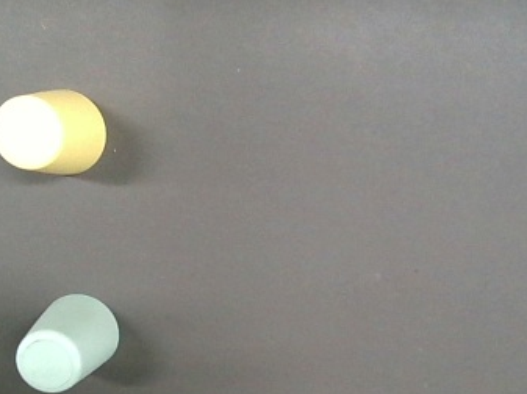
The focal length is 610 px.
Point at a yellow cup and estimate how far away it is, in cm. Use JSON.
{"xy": [49, 130], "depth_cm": 46.5}
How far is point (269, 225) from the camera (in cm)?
56.6
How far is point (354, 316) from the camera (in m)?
0.585
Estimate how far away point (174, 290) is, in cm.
58.1
